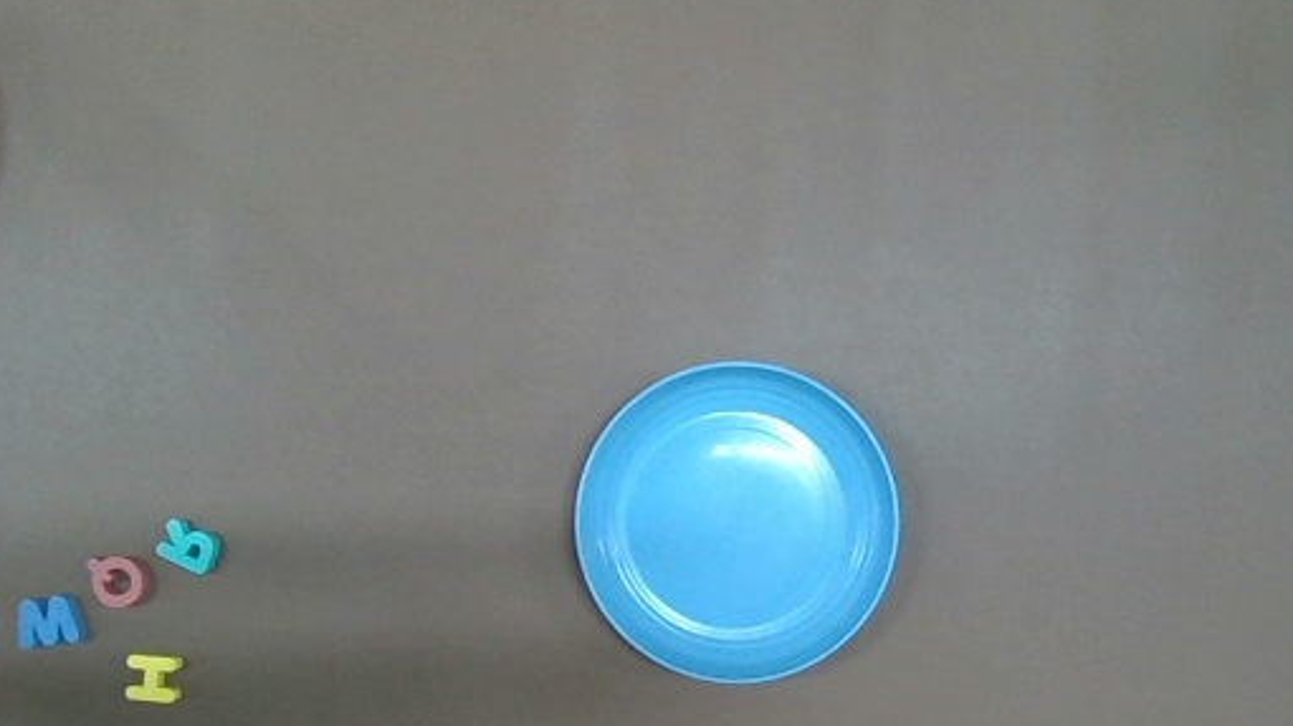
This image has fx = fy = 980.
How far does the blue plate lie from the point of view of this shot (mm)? 615mm.
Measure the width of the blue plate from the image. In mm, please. 197mm.
